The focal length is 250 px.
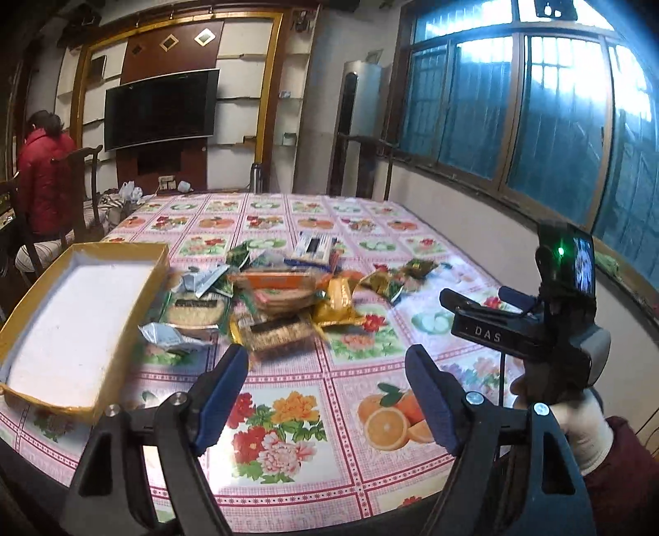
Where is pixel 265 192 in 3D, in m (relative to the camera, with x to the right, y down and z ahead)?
(-0.587, -0.825, 2.275)

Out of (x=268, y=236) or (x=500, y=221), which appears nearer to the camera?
(x=268, y=236)

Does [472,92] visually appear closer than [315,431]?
No

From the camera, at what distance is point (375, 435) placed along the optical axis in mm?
195

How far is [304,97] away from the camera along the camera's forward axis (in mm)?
1902

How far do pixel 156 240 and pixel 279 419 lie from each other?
45.5 centimetres

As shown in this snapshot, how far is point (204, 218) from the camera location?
1.858 ft

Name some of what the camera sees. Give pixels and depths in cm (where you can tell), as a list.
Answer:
- gold-rimmed box (78, 326)
- flowered tablecloth (288, 412): 20.7 cm

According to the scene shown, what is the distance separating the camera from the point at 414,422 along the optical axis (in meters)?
0.208

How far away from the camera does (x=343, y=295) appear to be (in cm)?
31.9

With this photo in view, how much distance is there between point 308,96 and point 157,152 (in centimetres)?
157.2

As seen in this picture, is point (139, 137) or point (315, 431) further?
point (139, 137)

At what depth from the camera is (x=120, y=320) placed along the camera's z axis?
0.249 meters

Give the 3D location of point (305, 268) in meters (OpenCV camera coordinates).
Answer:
(-0.029, -0.015, 0.358)

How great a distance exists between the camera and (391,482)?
0.509 feet

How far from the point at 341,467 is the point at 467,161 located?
5.801 feet

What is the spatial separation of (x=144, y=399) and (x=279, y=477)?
149 millimetres

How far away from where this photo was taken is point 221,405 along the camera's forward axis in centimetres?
7.7
